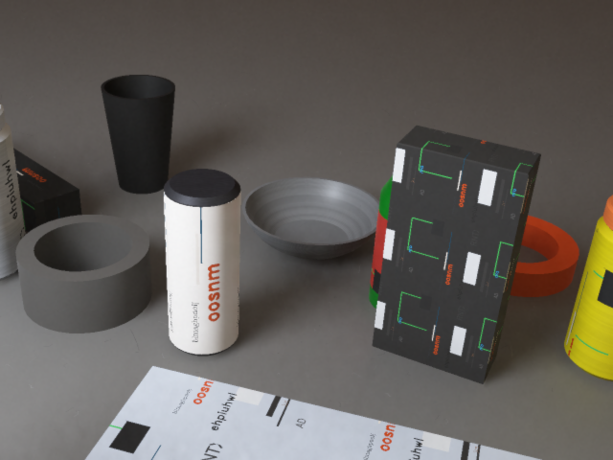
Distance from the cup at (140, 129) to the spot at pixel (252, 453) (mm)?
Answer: 376 mm
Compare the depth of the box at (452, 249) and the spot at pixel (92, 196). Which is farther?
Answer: the spot at pixel (92, 196)
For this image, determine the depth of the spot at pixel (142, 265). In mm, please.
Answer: 618 mm
